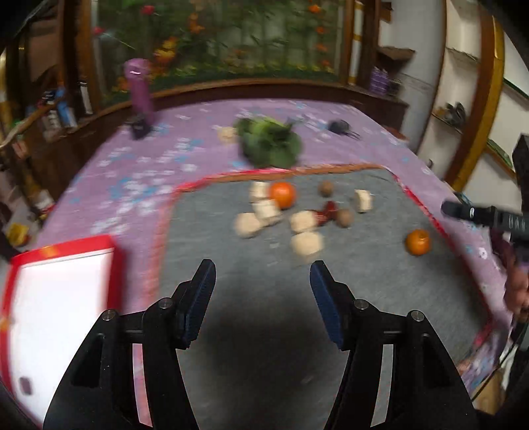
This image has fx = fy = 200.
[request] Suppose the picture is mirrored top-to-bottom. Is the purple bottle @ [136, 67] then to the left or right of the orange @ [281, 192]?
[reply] Left
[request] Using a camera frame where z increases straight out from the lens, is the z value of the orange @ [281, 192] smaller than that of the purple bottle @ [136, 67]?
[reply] Yes
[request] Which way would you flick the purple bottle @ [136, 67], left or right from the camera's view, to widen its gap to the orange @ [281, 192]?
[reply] Left
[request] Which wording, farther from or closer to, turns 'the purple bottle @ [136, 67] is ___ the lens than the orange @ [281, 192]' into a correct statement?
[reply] Farther from
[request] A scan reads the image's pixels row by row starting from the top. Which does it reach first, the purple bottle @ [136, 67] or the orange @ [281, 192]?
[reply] The purple bottle
